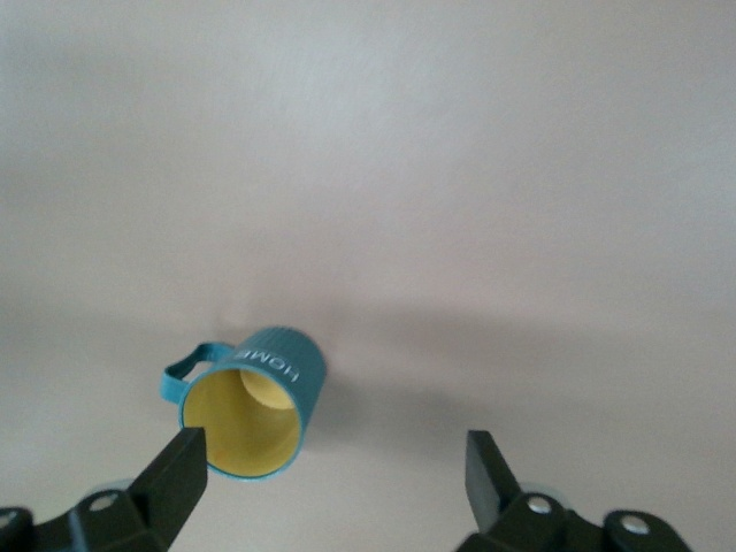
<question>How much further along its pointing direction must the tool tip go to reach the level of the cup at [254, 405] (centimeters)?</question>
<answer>20.5</answer>
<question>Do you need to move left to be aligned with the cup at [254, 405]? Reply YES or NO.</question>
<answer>YES.</answer>
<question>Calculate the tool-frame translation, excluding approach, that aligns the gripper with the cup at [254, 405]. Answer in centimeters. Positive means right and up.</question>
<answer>-8.5, -7.2</answer>
